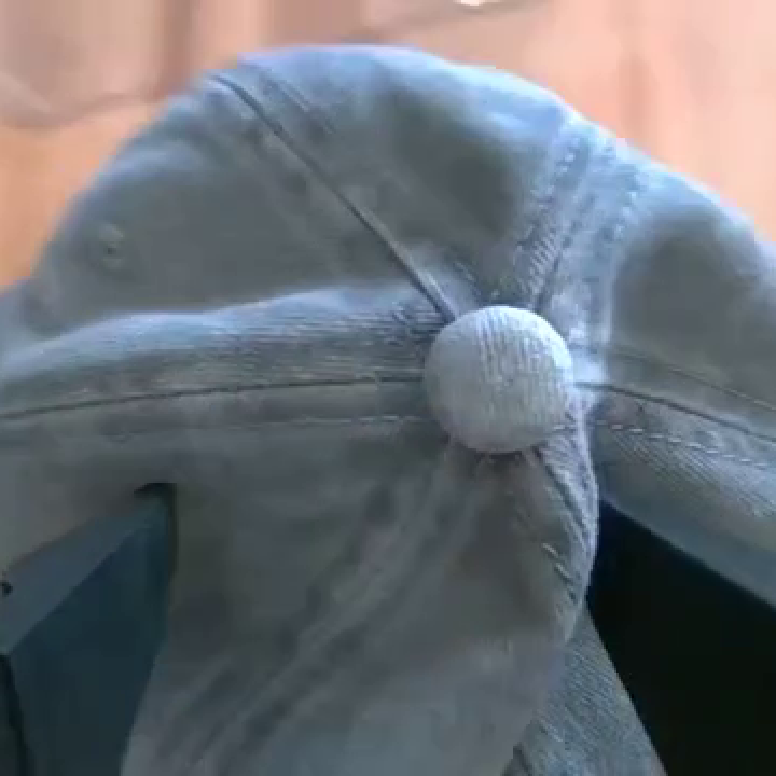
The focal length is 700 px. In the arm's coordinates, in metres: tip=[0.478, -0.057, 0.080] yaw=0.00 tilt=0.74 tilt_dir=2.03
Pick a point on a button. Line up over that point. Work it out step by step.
Button: pixel (499, 378)
Where the gripper would land: (386, 507)
Gap right in the picture ≈ 0.022 m
Gap up in the picture ≈ 0.011 m
Picture right, in the arm's axes = (cos(yaw), sin(yaw)) = (cos(0.00), sin(0.00)) = (1.000, 0.000)
Picture up, in the arm's axes = (-sin(yaw), cos(yaw)) = (0.000, 1.000)
Move = gap right × picture right + gap up × picture up = 0.022 × (1.000, 0.000) + 0.011 × (0.000, 1.000) = (0.022, 0.011) m
New position = tip + move = (0.478, -0.057) + (0.022, 0.011) = (0.500, -0.046) m
Length of the move = √(0.022² + 0.011²) = 0.025 m
Already lined up (within 0.02 m)? 0.025 ≥ 0.02, so no
